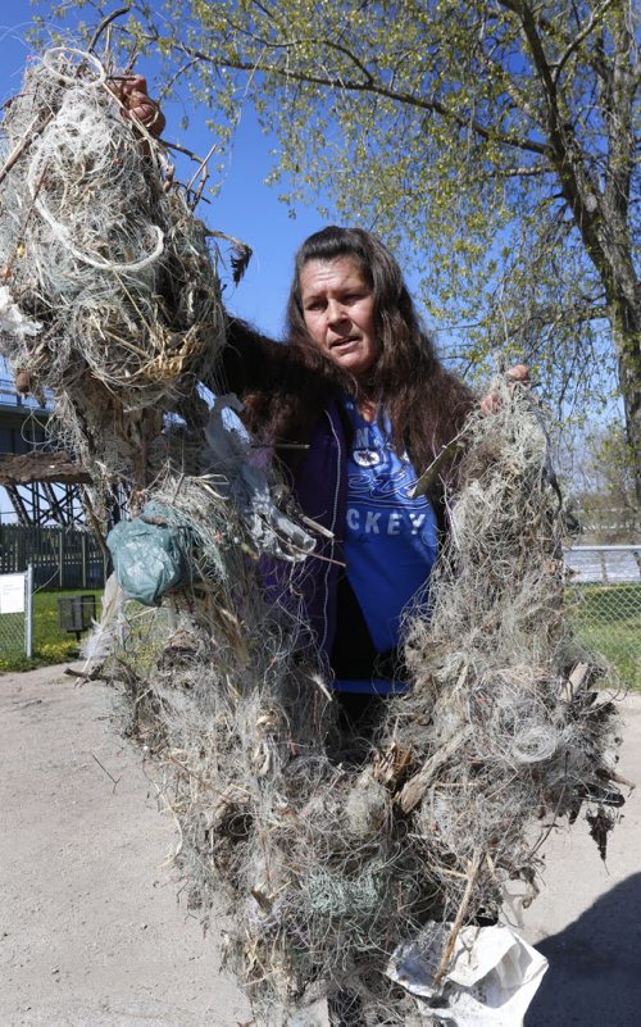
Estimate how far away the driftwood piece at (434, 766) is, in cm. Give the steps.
Endpoints: (467, 724), (402, 811)
True size ≈ 20.4 cm
Apparent size = √((467 − 402)² + (811 − 724)²) = 109 px
Focal length ≈ 830 px
Depth = focal length × true size ÷ apparent size = 830 × 20.4 ÷ 109 = 155.3 cm
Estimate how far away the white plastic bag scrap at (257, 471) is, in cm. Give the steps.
Endpoints: (213, 399), (302, 561)
True size ≈ 31.8 cm
Apparent size = √((302 − 213)² + (561 − 399)²) = 185 px
Depth = focal length × true size ÷ apparent size = 830 × 31.8 ÷ 185 = 142.7 cm
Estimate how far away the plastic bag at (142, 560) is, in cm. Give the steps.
Endpoints: (144, 513), (144, 605)
True size ≈ 14.1 cm
Apparent size = 605 − 513 = 92 px
Depth = focal length × true size ÷ apparent size = 830 × 14.1 ÷ 92 = 127.2 cm
